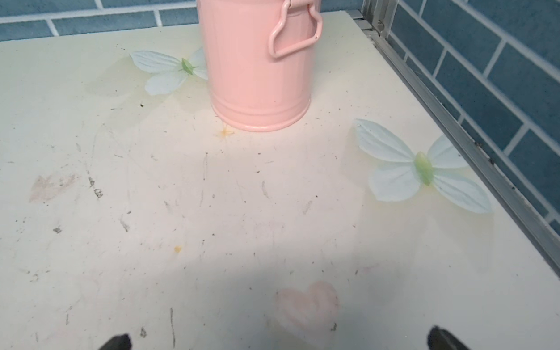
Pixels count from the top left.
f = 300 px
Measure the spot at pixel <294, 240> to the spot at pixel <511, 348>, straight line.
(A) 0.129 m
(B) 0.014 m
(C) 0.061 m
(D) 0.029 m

A

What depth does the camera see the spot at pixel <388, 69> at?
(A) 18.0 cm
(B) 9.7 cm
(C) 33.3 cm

C

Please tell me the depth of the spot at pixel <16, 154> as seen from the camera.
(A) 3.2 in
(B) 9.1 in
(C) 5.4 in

B

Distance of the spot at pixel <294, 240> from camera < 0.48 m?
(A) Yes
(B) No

A

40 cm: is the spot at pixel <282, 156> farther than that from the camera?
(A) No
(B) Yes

A

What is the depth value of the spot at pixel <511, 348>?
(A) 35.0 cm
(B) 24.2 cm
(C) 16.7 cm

C

